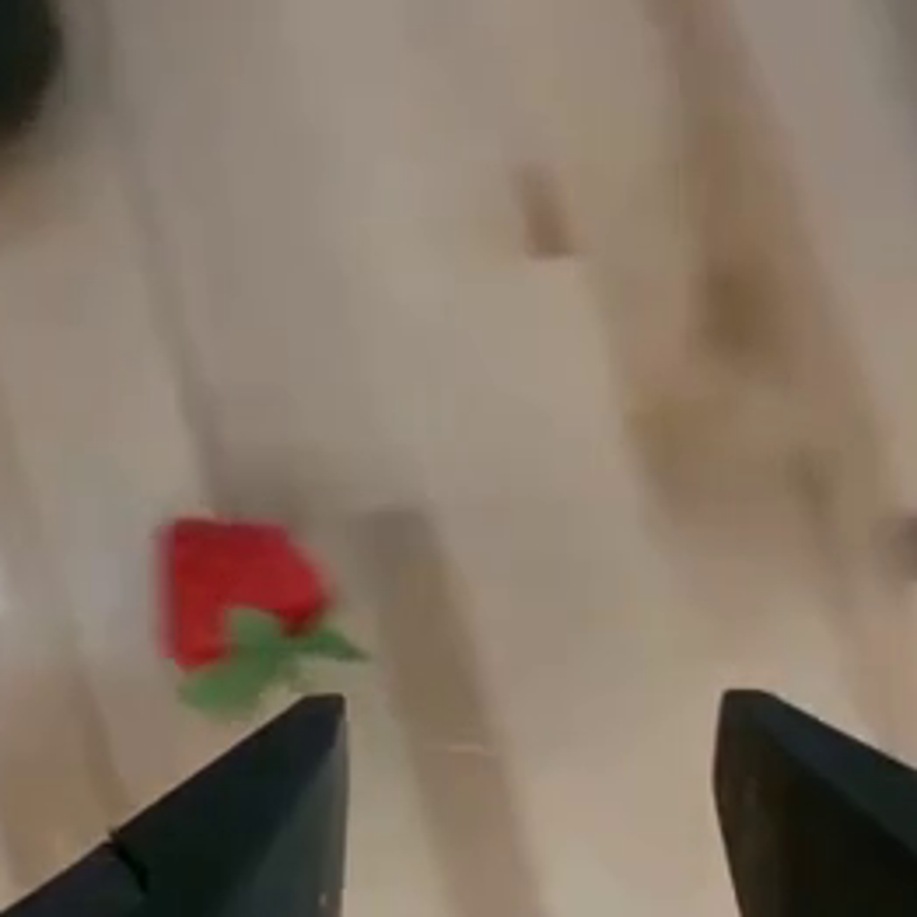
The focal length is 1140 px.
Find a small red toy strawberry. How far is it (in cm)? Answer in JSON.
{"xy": [250, 631], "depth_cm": 19.9}
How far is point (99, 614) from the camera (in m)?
0.22
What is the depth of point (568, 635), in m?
0.24
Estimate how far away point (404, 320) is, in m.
0.24
